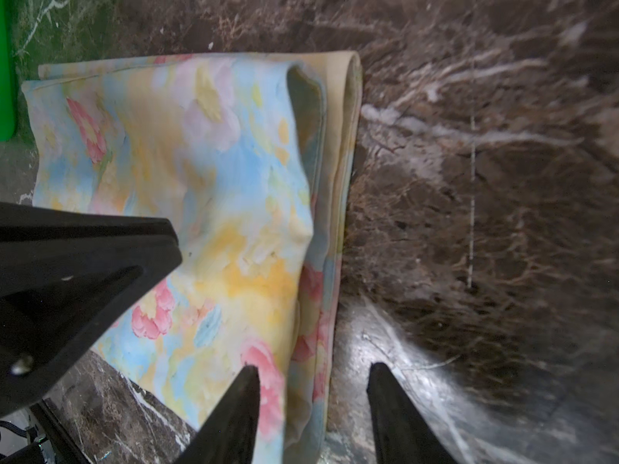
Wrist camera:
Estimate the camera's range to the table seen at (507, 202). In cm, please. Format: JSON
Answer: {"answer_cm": 8.8}
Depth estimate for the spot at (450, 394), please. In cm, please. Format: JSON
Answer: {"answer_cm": 10.3}
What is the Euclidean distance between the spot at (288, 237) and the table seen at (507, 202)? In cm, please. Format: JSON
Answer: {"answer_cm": 8.1}
